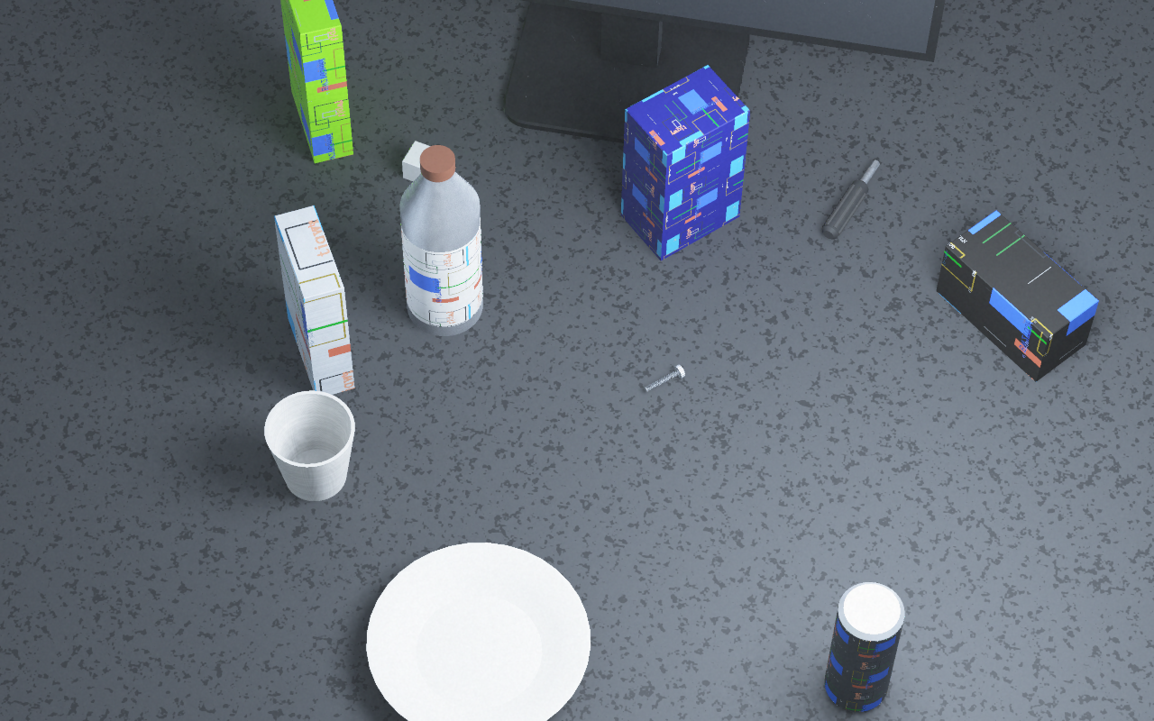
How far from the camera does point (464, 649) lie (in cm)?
228.4

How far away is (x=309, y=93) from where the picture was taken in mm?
2486

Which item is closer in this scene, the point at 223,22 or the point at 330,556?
the point at 330,556

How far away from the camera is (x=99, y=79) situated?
8.615 ft

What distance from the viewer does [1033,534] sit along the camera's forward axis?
235.6cm

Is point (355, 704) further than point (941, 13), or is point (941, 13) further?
point (941, 13)

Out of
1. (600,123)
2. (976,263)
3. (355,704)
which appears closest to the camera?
(355,704)

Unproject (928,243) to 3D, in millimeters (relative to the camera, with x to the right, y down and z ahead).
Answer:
(326, -108, 2527)

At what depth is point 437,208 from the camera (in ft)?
7.628

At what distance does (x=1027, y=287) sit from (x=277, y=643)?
728 millimetres

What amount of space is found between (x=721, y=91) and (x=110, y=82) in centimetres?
61.3

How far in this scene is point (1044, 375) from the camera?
2445 mm

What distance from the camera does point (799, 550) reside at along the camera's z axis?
2345mm

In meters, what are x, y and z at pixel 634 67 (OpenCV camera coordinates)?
(0.055, -0.283, 2.629)

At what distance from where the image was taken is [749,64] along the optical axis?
8.678ft

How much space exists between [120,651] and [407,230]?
0.433 metres

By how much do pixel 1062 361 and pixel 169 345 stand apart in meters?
0.806

